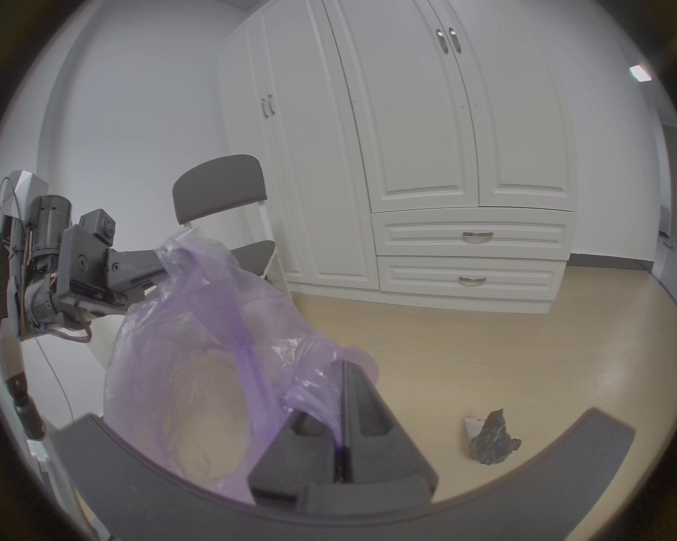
depth reading for the point at x=319, y=118:
24 inches
the point at x=319, y=118 → the point at x=357, y=269 length:
27 inches
the point at x=481, y=400 camera range:
14 inches
measured depth of the point at x=352, y=333:
29 inches
the point at x=318, y=216 camera distance:
33 inches
sensor-to-point at x=473, y=125 distance:
16 inches
the point at x=289, y=220 depth from viewpoint:
36 inches
